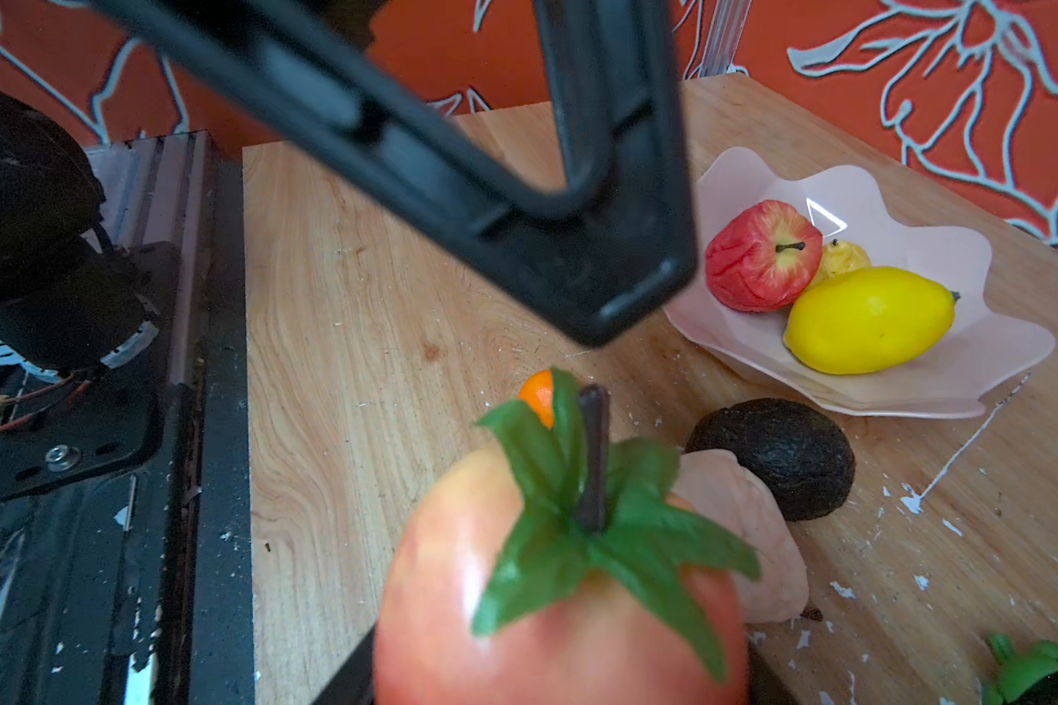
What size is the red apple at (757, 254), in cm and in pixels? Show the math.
Actual span ≈ 6.8 cm
Edges: (726, 226), (800, 294)
Span in pixels = √((800 - 726)² + (294 - 226)²) = 100 px
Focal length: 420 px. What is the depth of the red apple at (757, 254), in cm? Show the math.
Distance from the camera = focal length · actual span / span in pixels = 420 · 6.8 / 100 = 28.6 cm
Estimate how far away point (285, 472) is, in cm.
24.2
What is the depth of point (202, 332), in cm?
31.5
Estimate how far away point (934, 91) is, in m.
0.477
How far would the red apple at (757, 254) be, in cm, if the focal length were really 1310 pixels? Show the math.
Distance from the camera = focal length · actual span / span in pixels = 1310 · 6.8 / 100 = 89.1 cm
